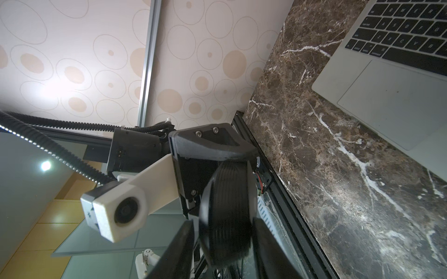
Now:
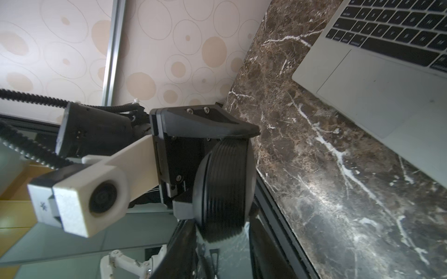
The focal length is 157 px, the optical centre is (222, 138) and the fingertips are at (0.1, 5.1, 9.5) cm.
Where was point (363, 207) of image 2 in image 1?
[389, 219]
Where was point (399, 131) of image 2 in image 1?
[426, 145]
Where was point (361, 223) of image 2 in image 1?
[388, 236]
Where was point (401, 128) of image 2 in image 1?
[426, 142]
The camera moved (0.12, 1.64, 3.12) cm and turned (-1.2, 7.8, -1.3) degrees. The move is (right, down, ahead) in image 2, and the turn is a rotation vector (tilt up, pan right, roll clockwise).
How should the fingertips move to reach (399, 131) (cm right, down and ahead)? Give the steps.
Same point in image 1: (426, 145)
Lens distortion: small
Corrected for the turn = (426, 145) rotated by (1.2, -7.8, 1.3) degrees = (377, 145)
Shift in x = 377 - 399 = -22 px
Pixels from centre = 377 - 222 = 155 px
Depth = (focal length × move right - pixels from centre × move ahead) / shift = (157 × 0.12 - 155 × 3.12) / (-22) = (18.84 - 483.6) / (-22) = -464.76 / (-22) = 21.1 cm
Right of the camera ≈ 24.0 cm
Down from the camera ≈ -0.9 cm
From the fingertips = (right, down, depth) - fingertips = (24.0, -0.9, 21.1) - (0.1, 5.1, 9.5) = (23.9, -6.0, 11.6) cm
Between the fingers? no
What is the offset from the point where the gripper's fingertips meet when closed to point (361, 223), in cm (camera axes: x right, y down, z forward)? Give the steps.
Same point in image 1: (388, 236)
Lens distortion: small
Corrected for the turn = (388, 236) rotated by (1.2, -7.8, 1.3) degrees = (345, 223)
Shift in x = 345 - 361 = -16 px
Pixels from centre = 345 - 222 = 123 px
Depth = (focal length × move right - pixels from centre × move ahead) / shift = (157 × 0.12 - 123 × 3.12) / (-16) = (18.84 - 383.76) / (-16) = -364.92 / (-16) = 22.8 cm
Right of the camera ≈ 20.3 cm
Down from the camera ≈ 11.6 cm
From the fingertips = (right, down, depth) - fingertips = (20.3, 11.6, 22.8) - (0.1, 5.1, 9.5) = (20.2, 6.5, 13.3) cm
Between the fingers? no
